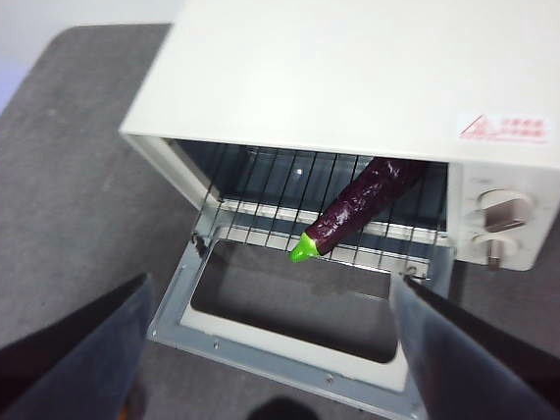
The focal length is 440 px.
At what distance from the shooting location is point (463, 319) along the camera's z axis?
0.335 feet

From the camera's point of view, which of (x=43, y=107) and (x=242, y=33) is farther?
(x=43, y=107)

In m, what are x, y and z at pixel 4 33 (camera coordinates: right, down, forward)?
(-0.618, -0.396, 0.980)

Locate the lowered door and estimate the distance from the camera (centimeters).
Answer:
(283, 341), 43.5 centimeters

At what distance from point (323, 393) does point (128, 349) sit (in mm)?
327

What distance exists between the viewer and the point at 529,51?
0.307 m

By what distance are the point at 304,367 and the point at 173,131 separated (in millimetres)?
246

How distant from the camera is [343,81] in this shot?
34.9 centimetres

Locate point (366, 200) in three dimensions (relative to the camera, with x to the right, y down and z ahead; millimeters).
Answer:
(77, -8, 395)

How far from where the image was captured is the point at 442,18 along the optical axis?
1.134ft

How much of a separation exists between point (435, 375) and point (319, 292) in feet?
1.266

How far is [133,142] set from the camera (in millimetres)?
418

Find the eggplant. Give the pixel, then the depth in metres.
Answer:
(359, 205), 0.396 metres

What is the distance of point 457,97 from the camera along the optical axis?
1.011 feet

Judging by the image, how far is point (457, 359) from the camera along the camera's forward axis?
9.7 cm

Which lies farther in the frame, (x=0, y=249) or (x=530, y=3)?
(x=0, y=249)

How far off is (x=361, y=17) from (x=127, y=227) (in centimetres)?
41.1

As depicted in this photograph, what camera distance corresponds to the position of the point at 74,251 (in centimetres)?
61.7
